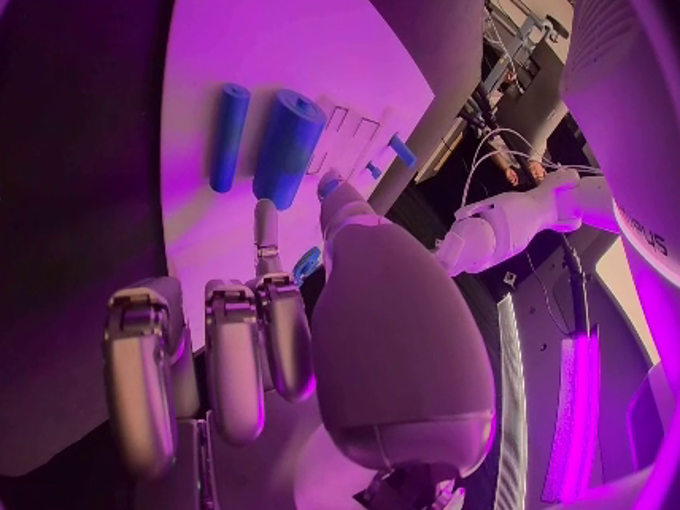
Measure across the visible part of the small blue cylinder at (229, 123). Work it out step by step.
Actual span ≈ 4.8 cm
Endpoints: (216, 191), (237, 85)
Span in the image = √((237 − 216)² + (191 − 85)²) = 108 px
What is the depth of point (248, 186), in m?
0.15
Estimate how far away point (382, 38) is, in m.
0.13
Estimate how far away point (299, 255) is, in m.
0.36
